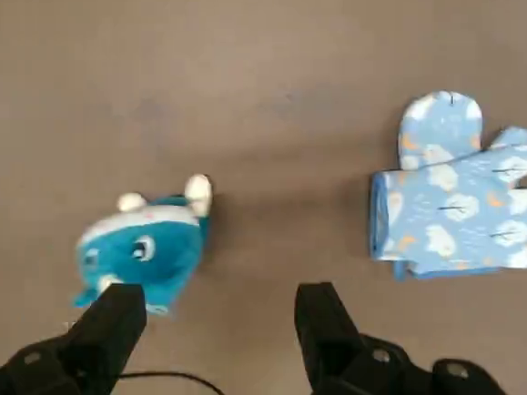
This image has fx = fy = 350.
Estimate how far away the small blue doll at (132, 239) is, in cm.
37.6
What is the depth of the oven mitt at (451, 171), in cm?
50.1
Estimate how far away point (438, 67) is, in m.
0.465
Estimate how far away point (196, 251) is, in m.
0.393
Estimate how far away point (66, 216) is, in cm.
53.5
